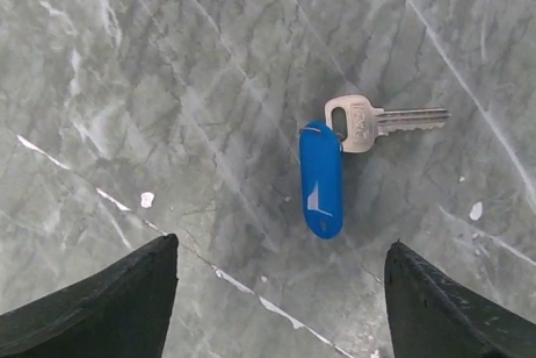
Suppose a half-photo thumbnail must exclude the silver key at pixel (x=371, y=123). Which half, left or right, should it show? Left
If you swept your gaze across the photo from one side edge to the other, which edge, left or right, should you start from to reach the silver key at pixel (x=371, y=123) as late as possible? Left
